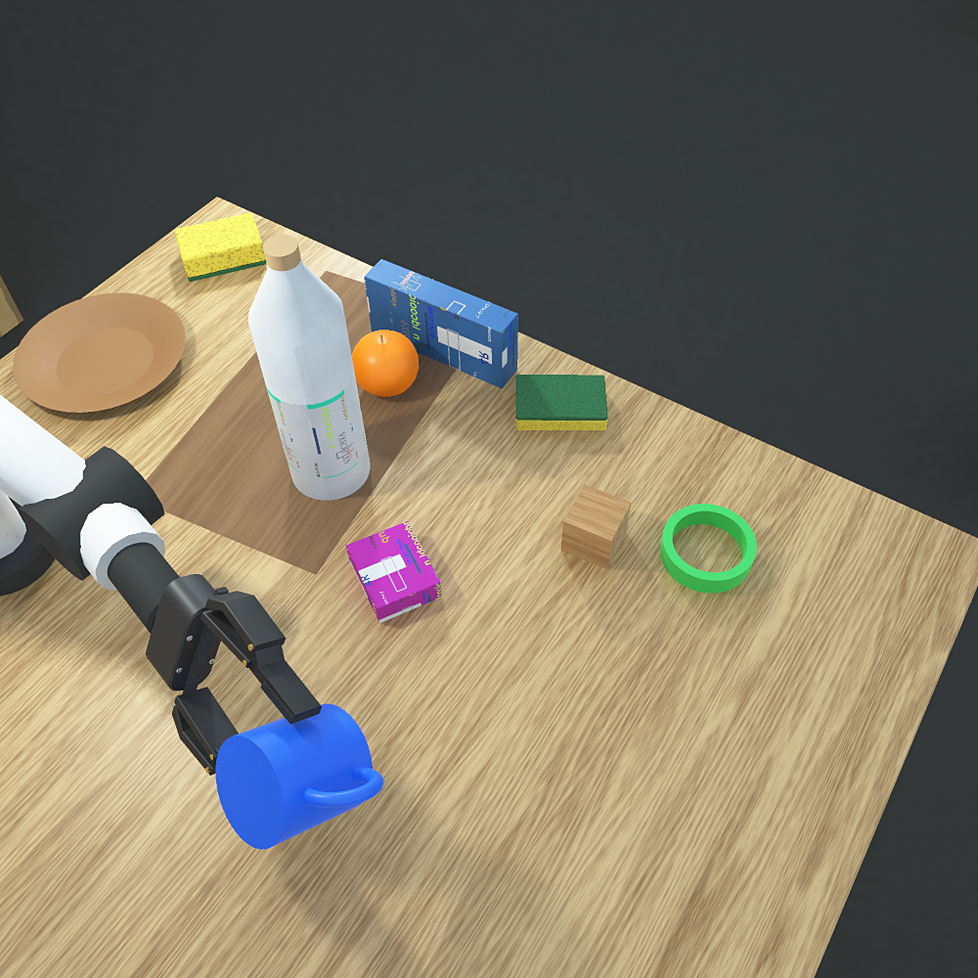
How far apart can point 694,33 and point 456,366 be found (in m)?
2.343

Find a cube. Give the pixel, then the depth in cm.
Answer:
(595, 526), 97.4 cm

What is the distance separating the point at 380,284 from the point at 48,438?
44.4cm

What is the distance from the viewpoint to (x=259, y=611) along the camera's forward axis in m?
0.720

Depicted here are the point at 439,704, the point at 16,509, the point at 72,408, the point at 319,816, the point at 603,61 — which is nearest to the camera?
the point at 319,816

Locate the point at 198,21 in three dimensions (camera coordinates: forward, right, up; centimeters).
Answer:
(310.4, -92.8, 149.2)

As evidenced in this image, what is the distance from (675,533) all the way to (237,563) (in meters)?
0.460

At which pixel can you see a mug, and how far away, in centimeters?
(293,776), 65.6 centimeters

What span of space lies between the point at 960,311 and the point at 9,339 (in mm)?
2198

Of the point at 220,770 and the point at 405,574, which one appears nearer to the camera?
the point at 220,770

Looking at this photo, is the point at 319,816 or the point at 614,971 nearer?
the point at 319,816

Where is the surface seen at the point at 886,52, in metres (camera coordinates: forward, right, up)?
(2.947, 1.204, 1.322)

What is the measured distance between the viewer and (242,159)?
2649mm

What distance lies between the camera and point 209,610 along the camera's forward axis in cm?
73.4

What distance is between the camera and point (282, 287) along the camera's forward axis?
2.802 feet

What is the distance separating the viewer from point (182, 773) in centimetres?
87.9

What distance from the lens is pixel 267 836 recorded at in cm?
66.3

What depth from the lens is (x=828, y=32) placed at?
3.020 metres

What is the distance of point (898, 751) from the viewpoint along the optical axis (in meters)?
0.884
